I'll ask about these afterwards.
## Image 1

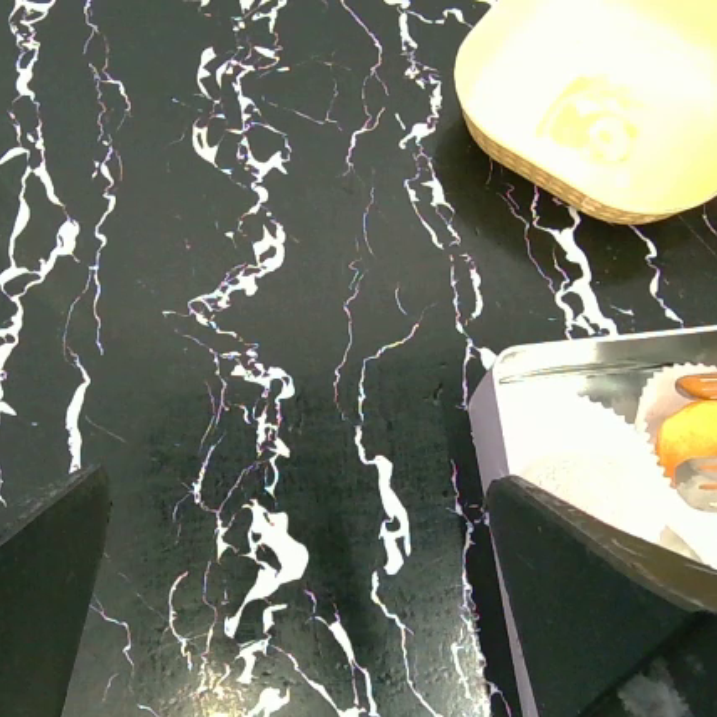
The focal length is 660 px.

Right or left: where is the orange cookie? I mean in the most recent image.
right

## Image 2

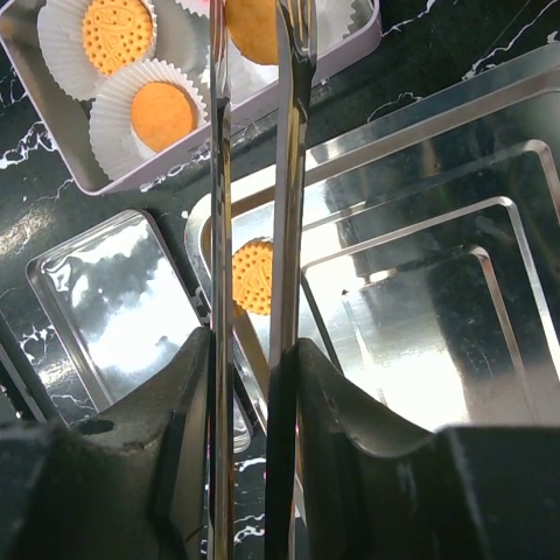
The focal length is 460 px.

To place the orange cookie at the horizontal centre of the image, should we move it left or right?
right

